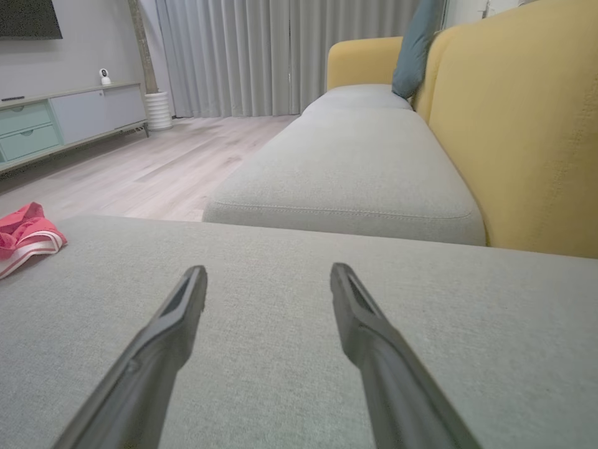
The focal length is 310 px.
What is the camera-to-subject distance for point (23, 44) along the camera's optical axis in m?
2.107

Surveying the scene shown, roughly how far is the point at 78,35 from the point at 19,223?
10.147ft

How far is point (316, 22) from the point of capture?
335.6 centimetres

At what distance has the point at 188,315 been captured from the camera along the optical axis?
0.084 meters

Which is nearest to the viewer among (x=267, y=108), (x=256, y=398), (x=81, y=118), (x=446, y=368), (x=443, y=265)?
(x=256, y=398)

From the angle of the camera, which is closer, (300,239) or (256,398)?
(256,398)

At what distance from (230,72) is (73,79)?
1715mm

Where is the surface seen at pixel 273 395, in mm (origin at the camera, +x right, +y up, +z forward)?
(-18, -120, 205)

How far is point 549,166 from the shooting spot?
0.470 metres

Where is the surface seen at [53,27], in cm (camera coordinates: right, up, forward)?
(-191.0, 155.6, 224.5)

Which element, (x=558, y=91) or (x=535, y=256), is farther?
(x=558, y=91)

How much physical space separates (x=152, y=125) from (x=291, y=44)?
68.45 inches

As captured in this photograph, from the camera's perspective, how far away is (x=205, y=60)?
369.2 centimetres

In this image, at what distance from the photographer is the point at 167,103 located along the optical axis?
3323 mm

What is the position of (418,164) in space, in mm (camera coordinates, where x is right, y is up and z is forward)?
(269, 135, 743)

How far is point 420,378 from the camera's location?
0.218ft

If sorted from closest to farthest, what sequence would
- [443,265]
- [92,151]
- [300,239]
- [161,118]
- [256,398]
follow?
[256,398] → [443,265] → [300,239] → [92,151] → [161,118]

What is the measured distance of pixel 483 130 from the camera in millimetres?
715

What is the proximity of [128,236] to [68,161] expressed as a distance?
2559 mm

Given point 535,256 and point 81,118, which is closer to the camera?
point 535,256

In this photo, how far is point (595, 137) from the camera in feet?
1.379

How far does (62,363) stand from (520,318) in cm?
39.3

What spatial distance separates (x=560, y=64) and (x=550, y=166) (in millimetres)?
137
